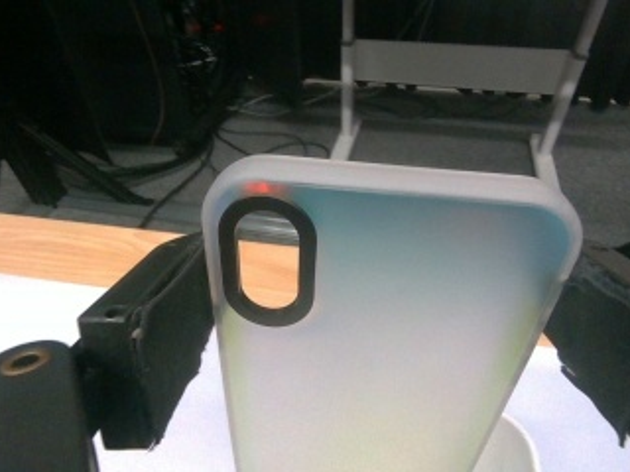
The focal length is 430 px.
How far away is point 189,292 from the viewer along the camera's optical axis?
0.080 meters

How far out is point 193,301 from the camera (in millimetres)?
81

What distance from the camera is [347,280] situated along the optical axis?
82 mm

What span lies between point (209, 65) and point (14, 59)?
667 mm

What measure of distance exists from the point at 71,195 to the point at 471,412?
5.659 feet

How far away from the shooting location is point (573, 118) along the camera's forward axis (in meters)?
1.822

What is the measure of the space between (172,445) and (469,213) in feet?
0.949

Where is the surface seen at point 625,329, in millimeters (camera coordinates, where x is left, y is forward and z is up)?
(-51, 68, -15)

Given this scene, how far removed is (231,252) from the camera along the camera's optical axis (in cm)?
8.1

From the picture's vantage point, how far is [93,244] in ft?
1.531

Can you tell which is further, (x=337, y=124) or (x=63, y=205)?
(x=337, y=124)

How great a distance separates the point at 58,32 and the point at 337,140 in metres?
0.955

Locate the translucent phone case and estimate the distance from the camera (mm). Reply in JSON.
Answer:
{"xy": [388, 325], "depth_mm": 87}

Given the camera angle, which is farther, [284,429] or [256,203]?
[284,429]

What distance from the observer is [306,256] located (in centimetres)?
8.0

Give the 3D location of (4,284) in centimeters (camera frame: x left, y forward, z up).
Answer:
(28.5, 40.4, -4.5)

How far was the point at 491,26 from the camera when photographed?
1.648 metres

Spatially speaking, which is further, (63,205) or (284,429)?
(63,205)
